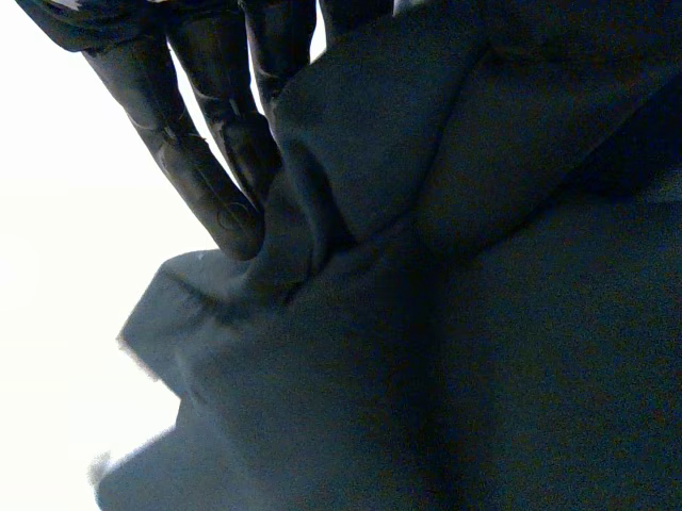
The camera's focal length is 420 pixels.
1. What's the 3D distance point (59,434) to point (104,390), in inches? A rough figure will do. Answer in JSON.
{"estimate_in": 2}
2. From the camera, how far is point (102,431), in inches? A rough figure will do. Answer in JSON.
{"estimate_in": 17}
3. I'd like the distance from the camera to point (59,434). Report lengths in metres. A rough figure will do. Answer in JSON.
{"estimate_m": 0.41}
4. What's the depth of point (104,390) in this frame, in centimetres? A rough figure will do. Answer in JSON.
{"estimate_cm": 45}
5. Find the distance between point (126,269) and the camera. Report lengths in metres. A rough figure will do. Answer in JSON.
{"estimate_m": 0.50}
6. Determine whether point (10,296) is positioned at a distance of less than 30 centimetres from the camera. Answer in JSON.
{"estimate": false}
